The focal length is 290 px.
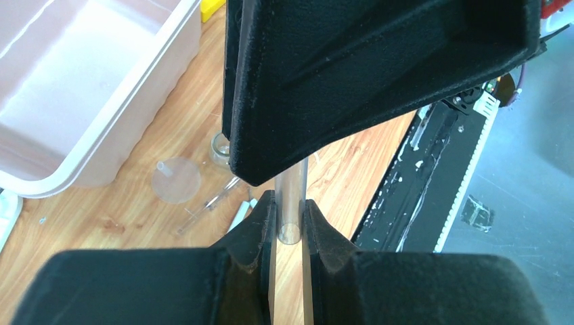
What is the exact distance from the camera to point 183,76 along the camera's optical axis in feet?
1.41

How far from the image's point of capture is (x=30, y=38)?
1.197ft

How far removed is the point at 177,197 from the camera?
392 millimetres

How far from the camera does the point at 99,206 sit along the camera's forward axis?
0.37 meters

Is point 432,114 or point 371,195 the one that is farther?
point 432,114

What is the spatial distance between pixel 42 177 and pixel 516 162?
0.68 metres

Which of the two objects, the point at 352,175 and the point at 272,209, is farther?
the point at 352,175

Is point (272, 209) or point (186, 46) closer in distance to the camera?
point (272, 209)

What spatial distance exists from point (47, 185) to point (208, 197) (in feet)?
0.61

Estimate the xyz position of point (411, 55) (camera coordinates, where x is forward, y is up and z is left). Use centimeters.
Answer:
(7.0, 2.7, -2.9)

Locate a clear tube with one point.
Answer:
(293, 193)

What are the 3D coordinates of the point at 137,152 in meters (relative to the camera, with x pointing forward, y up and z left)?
(0.394, 0.018, 0.210)

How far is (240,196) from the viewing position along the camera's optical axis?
0.41 m

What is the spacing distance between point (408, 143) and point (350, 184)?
12.6 centimetres

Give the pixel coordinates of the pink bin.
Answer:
[160,71]

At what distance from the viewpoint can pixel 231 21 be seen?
7.7 cm

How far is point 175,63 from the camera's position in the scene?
0.36 m

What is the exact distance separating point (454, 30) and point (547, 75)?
2.301 feet

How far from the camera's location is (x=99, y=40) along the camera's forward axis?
1.345ft
